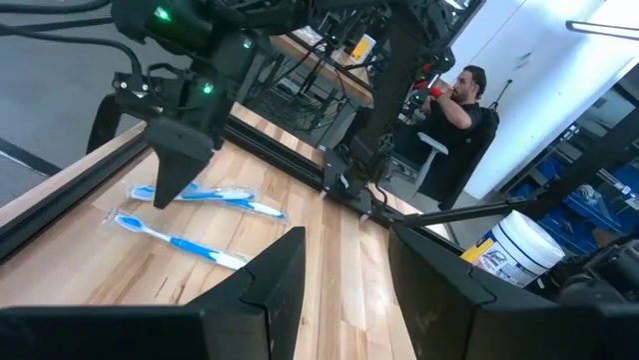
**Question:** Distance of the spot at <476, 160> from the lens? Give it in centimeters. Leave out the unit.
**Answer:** 221

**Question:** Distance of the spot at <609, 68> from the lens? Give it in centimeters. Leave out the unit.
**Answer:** 388

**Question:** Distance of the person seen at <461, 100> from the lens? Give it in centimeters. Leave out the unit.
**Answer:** 221

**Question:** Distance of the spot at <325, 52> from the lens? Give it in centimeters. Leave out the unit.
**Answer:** 185

